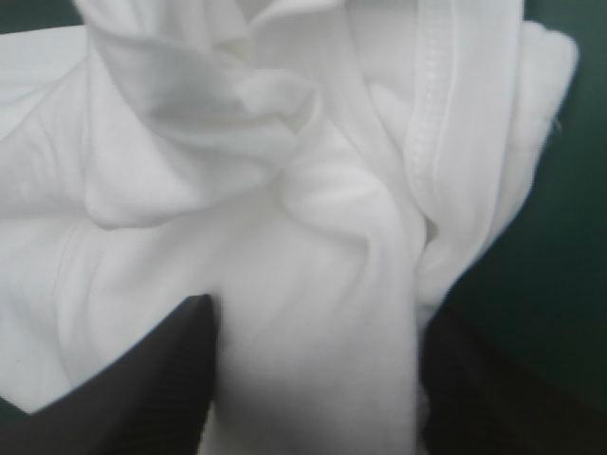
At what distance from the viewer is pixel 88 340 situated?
14.8 centimetres

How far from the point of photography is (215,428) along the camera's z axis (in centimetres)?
12.5

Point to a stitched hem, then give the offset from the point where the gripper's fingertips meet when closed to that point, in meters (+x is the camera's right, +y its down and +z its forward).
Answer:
[432, 123], offset (0.029, -0.051, -0.013)

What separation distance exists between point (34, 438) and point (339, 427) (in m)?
0.071

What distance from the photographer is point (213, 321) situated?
12.1 centimetres

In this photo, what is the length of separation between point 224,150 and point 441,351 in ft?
0.217

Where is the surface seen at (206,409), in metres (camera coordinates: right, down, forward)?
(-0.024, 0.051, 0.117)

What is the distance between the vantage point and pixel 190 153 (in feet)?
0.358

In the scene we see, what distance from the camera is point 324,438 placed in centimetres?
11.5

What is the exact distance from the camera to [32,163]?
147 millimetres

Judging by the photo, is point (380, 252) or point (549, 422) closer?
point (549, 422)

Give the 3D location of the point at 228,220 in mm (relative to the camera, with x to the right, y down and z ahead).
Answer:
(-22, 4, 136)

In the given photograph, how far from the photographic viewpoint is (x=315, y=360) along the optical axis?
11.3cm

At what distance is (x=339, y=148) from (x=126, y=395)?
0.254ft

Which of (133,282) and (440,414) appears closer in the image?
(440,414)

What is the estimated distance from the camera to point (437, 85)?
0.357ft

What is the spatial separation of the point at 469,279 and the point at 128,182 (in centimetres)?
8.7

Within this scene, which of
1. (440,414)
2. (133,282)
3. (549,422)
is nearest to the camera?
(549,422)
